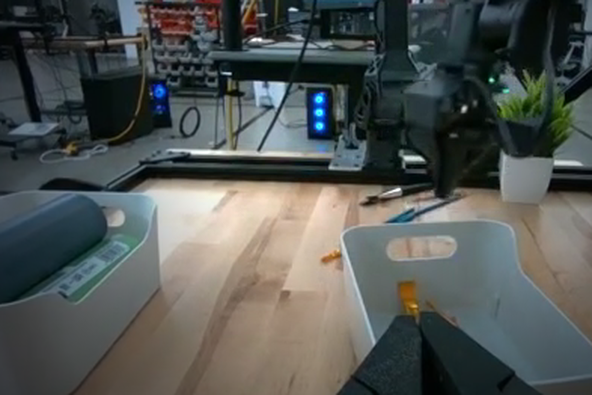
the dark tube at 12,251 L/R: Left
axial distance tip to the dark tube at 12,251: 21.9 cm
